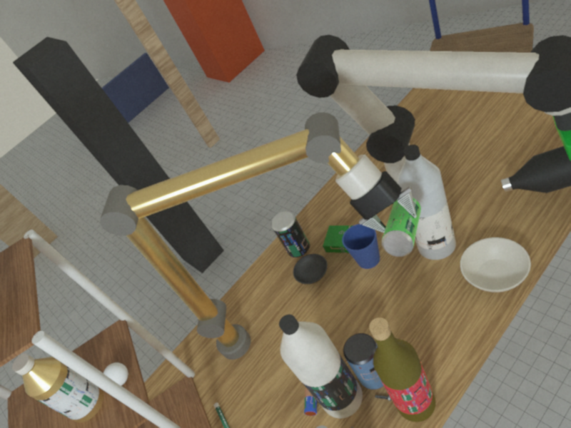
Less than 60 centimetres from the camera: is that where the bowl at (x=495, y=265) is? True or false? False.
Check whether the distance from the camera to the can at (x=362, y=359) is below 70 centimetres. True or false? False.
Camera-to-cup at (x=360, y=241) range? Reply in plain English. Its depth is about 123.5 centimetres.
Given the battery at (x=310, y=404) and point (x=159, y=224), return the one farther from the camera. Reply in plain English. Point (x=159, y=224) is further away.
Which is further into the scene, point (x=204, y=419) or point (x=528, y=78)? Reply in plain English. Point (x=204, y=419) is the farther one.
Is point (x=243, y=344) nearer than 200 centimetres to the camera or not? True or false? True.
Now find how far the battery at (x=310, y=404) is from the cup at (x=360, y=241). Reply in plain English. My estimate is 40.7 centimetres.
